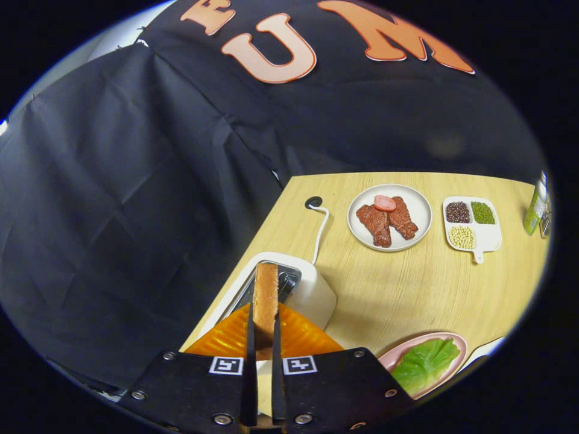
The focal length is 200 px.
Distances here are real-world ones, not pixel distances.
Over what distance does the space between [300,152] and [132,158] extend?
70.2cm

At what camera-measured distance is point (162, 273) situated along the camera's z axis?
2.199ft

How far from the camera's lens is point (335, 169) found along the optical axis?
0.811 m

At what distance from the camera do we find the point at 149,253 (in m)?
0.629

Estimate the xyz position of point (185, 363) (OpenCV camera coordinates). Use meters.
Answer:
(-0.040, 0.069, 0.050)

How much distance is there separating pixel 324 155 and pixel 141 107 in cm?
82.7

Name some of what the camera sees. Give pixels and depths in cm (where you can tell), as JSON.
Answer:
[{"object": "pink plate", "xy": [458, 340]}, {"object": "bread", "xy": [265, 295], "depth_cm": 12.4}, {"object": "toaster", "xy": [310, 289], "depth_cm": 22.6}]

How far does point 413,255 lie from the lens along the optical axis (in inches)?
13.27

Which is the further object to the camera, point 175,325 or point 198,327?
point 175,325

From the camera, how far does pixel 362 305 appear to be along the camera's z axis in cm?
31.8

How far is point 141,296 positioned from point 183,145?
77.1cm

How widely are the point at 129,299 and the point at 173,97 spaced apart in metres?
1.023

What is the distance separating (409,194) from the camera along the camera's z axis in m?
0.423

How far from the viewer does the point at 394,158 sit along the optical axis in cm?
58.4

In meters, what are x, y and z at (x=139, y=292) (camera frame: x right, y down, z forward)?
(-0.607, 0.353, 0.581)

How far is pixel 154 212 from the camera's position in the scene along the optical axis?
64.2 centimetres

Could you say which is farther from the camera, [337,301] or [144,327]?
[144,327]
